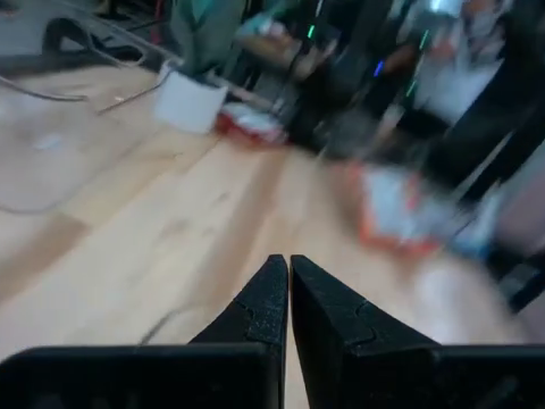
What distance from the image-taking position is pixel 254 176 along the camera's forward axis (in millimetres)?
547

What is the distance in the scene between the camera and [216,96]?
1.821 ft

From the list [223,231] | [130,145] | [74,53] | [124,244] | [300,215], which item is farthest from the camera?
[74,53]

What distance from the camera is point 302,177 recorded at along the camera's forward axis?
635 mm

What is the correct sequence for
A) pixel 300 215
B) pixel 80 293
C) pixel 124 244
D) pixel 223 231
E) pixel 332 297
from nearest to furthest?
1. pixel 332 297
2. pixel 80 293
3. pixel 124 244
4. pixel 223 231
5. pixel 300 215

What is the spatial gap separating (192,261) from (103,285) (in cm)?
8.6

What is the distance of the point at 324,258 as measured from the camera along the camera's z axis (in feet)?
1.459

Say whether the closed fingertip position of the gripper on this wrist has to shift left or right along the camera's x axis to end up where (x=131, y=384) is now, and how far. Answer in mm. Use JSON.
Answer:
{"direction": "left", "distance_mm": 18}

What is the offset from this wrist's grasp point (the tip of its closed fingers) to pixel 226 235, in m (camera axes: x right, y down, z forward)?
(-0.054, 0.013, 0.280)

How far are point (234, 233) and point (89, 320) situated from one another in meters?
0.189

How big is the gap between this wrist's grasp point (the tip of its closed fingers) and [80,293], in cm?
20.1

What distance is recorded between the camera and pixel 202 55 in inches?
20.42

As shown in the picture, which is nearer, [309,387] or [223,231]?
[309,387]

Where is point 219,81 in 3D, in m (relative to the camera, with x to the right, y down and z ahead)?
(-0.084, -0.193, 0.574)

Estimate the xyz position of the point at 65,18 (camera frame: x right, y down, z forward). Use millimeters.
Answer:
(-343, -307, 588)

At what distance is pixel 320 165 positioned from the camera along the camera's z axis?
2.440 ft

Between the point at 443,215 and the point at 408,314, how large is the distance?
13.17 inches

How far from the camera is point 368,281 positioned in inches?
17.72

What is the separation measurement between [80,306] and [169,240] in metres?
0.111

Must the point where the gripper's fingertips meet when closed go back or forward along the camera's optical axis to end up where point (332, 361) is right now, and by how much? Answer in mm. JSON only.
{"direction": "back", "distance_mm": 43}

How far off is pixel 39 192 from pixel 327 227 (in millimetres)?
352

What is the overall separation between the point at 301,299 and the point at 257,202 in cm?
39.8

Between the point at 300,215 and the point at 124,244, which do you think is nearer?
the point at 124,244

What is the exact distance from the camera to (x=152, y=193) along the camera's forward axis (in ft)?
1.278

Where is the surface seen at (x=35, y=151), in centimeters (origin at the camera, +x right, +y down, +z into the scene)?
(-23.7, -5.3, 35.4)

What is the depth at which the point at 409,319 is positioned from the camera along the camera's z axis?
0.421 metres

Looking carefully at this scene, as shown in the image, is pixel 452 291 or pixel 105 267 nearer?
pixel 105 267
